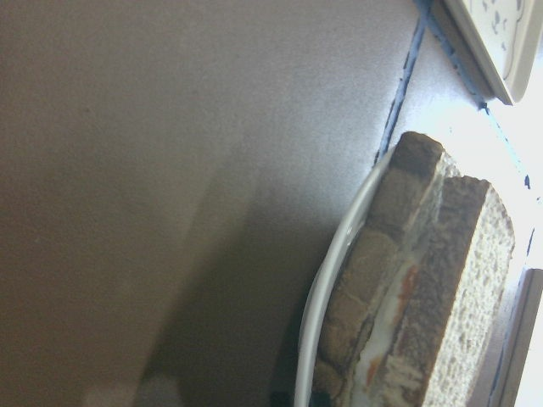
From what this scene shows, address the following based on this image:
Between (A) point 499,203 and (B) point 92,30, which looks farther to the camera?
(A) point 499,203

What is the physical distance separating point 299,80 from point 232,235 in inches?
2.88

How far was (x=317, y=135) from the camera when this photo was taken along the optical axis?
18.6cm

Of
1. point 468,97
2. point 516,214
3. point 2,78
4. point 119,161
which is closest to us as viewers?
point 2,78

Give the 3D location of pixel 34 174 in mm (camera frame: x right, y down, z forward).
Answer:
(-65, -9, 108)

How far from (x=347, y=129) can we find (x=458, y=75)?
0.444 feet

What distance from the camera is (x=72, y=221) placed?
0.12 m

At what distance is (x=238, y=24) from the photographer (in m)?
0.15

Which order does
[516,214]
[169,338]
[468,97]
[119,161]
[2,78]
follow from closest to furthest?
[2,78]
[119,161]
[169,338]
[468,97]
[516,214]

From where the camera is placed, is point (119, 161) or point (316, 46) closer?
point (119, 161)

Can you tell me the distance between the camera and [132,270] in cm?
13.2

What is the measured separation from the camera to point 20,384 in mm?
113

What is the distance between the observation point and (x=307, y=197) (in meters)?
0.19

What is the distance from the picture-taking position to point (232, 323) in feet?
0.55

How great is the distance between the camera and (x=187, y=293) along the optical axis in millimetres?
148

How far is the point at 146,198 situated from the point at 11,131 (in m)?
0.04

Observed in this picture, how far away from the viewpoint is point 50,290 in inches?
4.53

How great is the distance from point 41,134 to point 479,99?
316 millimetres

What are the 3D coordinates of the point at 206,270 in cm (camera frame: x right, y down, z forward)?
(-2.5, 2.5, 15.3)

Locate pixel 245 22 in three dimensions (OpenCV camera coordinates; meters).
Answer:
(-0.010, -0.069, 0.148)

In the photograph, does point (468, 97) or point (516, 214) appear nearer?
point (468, 97)

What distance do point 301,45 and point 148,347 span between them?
135 mm

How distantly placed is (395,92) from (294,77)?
8.5 cm
